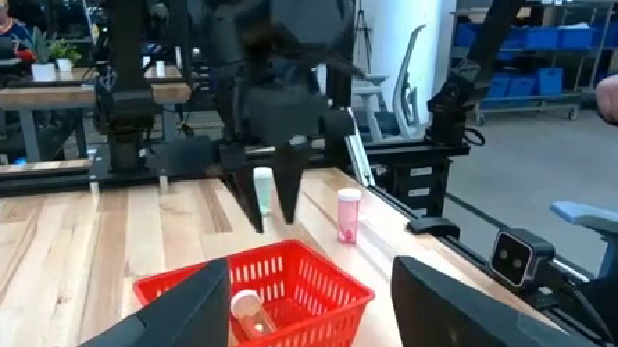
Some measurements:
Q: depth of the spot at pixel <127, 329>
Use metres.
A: 0.067 m
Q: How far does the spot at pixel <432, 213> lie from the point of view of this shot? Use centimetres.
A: 92.0 cm
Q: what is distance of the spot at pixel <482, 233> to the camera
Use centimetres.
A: 261.0 cm
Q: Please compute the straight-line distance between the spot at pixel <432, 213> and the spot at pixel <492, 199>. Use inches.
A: 90.3 in
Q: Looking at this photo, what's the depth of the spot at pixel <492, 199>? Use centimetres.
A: 301.0 cm
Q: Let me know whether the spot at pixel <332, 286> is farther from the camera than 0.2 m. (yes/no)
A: yes
